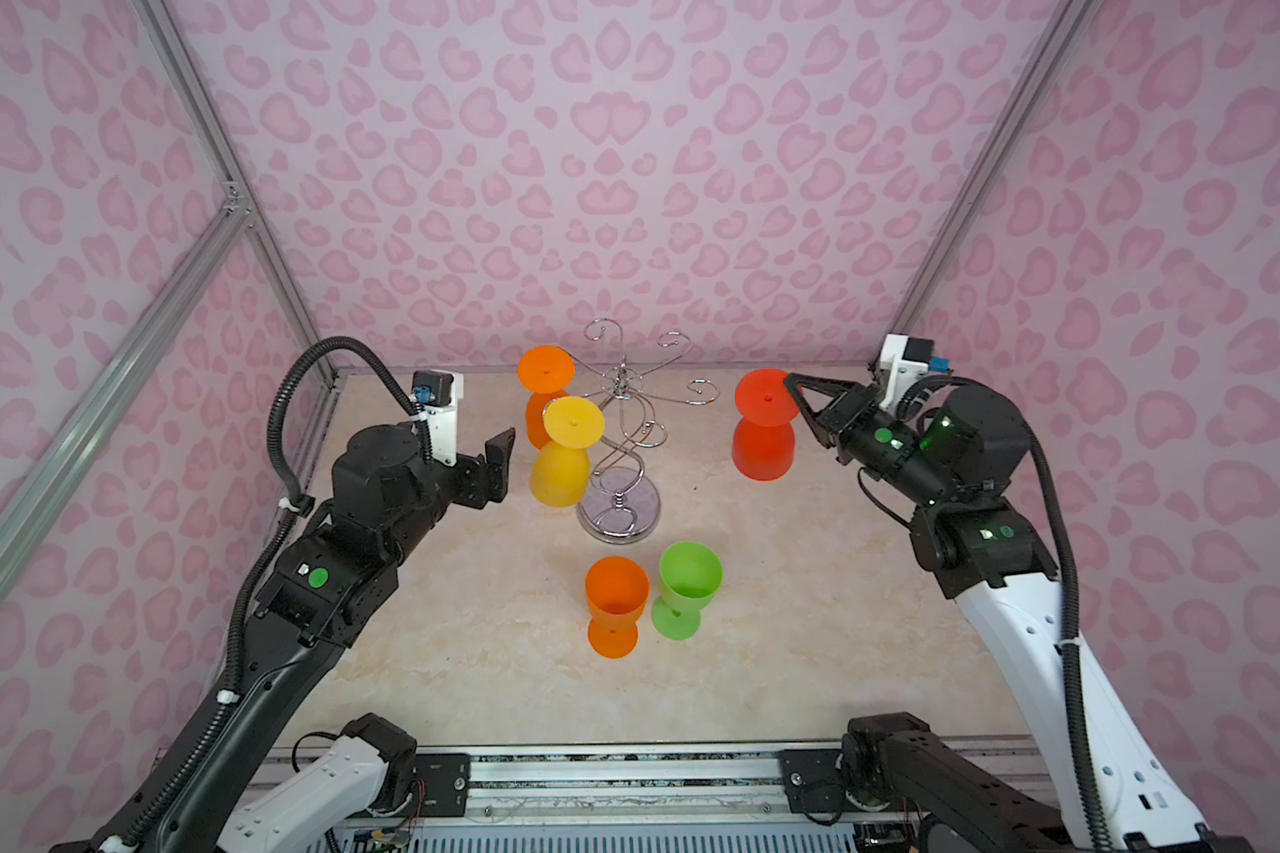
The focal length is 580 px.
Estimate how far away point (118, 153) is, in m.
0.72
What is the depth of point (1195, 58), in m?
0.64
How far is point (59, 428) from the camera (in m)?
0.63
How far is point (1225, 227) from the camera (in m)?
0.62
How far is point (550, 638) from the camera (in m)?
0.88
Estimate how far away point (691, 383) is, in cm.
74.3
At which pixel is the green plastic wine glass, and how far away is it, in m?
(692, 573), 0.824 m
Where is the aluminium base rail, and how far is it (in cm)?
(521, 801), 73.9 cm
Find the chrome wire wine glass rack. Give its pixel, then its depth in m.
(620, 502), 0.995 m
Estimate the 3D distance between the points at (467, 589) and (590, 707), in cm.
26.3
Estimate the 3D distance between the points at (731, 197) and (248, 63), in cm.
75.2
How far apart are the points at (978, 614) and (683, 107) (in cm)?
76.6
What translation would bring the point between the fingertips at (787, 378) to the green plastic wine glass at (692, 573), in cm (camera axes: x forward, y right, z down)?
15.9, -7.7, 26.7
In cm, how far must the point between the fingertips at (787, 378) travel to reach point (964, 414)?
20.1
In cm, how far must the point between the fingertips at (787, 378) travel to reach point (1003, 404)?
21.2
